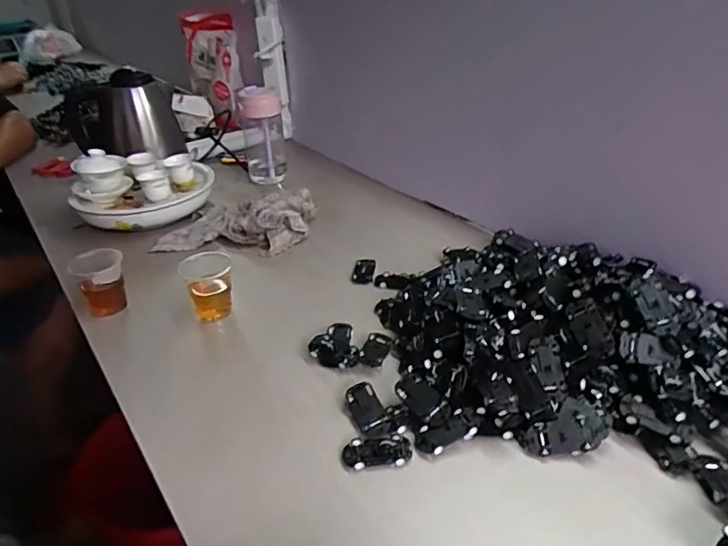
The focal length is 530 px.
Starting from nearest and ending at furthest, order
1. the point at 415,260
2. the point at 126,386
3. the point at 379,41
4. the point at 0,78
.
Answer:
the point at 126,386 → the point at 415,260 → the point at 379,41 → the point at 0,78

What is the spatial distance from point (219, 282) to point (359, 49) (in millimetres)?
661

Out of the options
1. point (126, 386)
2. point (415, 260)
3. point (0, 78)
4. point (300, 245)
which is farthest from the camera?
point (0, 78)

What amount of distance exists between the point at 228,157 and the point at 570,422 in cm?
91.2

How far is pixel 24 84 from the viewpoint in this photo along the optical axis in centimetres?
172.3

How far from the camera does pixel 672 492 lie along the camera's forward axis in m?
0.456

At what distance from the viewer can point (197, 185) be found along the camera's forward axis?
95.0 centimetres

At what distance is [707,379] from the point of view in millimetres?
521

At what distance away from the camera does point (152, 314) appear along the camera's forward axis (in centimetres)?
71.8

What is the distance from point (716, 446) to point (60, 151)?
4.136 ft

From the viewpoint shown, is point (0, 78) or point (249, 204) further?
point (0, 78)

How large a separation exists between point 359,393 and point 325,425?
48 millimetres

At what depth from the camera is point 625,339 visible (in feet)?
1.708

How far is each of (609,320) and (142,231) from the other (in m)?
0.723

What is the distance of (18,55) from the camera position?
2.010 meters

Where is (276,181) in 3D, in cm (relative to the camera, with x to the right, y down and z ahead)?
(-17.5, -18.2, 105.2)

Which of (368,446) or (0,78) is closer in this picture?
(368,446)

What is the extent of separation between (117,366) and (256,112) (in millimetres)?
536

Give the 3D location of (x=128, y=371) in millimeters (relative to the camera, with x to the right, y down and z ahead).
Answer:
(-287, 119, 641)

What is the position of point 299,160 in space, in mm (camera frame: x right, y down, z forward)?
(-146, -254, 1187)

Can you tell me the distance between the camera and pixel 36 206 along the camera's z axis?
1123 millimetres

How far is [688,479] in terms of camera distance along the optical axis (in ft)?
1.533

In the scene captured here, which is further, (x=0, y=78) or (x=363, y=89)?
(x=0, y=78)
